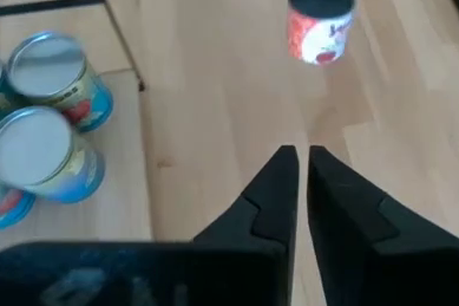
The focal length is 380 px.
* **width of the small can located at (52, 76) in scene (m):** 0.057
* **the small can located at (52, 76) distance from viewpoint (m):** 0.348
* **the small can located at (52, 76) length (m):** 0.113
